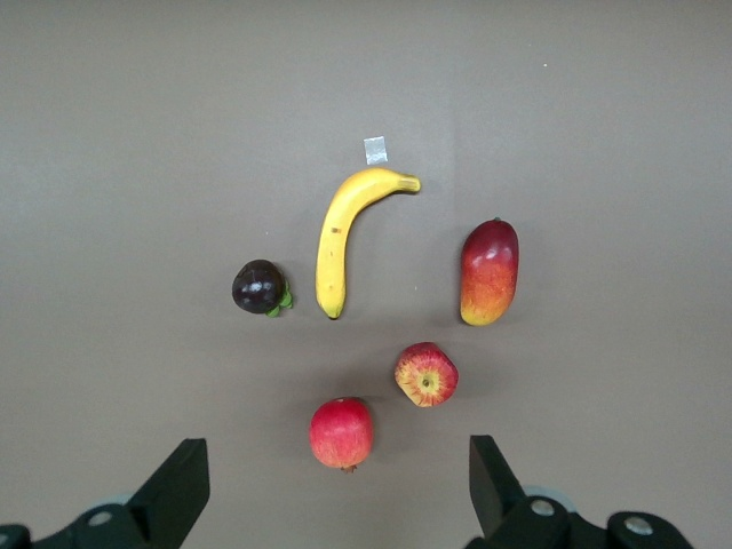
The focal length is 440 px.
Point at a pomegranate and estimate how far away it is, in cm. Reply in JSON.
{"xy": [341, 426], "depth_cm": 50.0}
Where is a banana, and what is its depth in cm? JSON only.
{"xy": [370, 185], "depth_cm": 48.9}
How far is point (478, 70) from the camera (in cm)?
50.3
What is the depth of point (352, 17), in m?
0.50
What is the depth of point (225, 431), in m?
0.57
